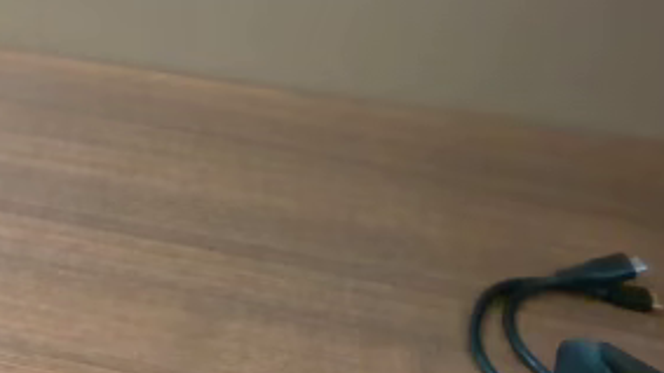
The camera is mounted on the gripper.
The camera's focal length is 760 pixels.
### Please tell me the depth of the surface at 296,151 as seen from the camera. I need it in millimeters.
544

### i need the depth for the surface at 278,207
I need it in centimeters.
48.0

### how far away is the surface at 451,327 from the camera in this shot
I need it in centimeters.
41.4

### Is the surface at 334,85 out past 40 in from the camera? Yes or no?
No.

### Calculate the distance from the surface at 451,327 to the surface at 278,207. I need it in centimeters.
12.8

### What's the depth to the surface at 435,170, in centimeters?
55.5

